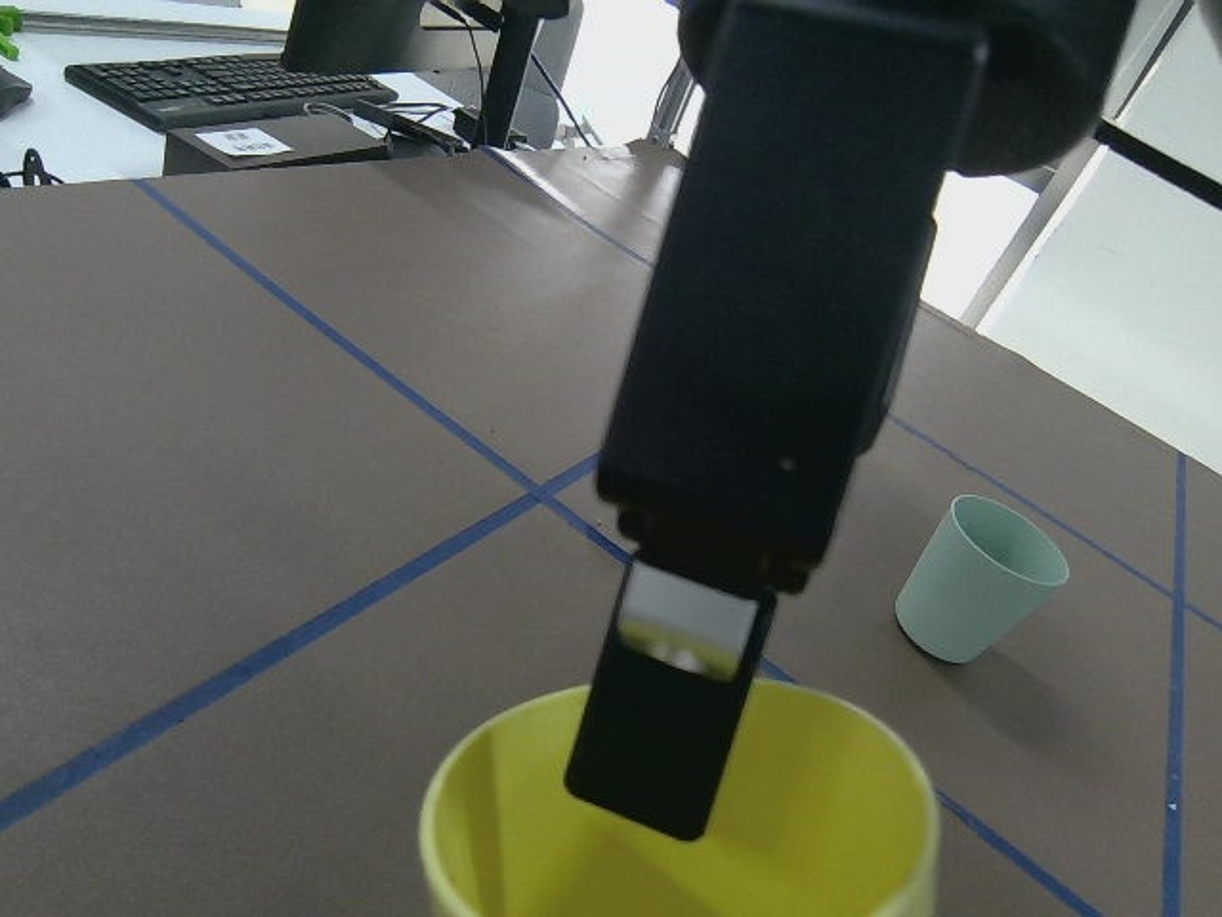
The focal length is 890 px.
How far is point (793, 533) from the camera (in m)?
0.099
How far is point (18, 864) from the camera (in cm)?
28.2
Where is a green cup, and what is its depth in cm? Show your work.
Location: (990, 568)
Edges: (937, 659), (1023, 519)
Size in pixels = sqrt((1023 - 937)^2 + (659 - 519)^2) = 164 px
Actual size: about 10.1 cm
Distance from the camera = focal length * actual size / size in pixels = 890 * 10.1 / 164 = 54.8 cm
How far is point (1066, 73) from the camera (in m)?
0.124
